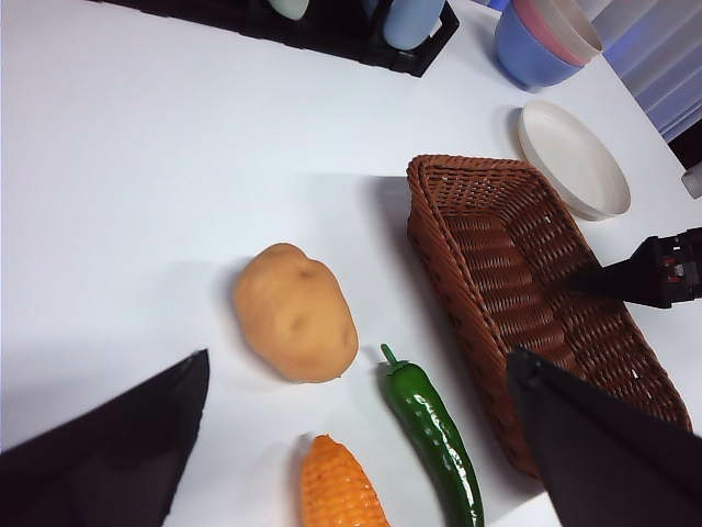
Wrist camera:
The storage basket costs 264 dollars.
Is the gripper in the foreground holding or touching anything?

No, the gripper's jaws are open and not holding anything.

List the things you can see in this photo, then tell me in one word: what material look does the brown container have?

Wicker

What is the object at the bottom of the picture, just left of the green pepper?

It is a yellow-orange ear of corn, partly cut off by the bottom edge.

Depth-wise, which is further back, point 163,249 or point 268,47?

point 268,47

depth of the potato @ 294,313
Measure in millimetres.

289 mm

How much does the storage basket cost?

The storage basket costs 264 dollars.

the depth at point 310,19 (millimetres)?

534 mm

Determine whether point 18,314 is located at a distance greater than 100 mm from the camera.

yep

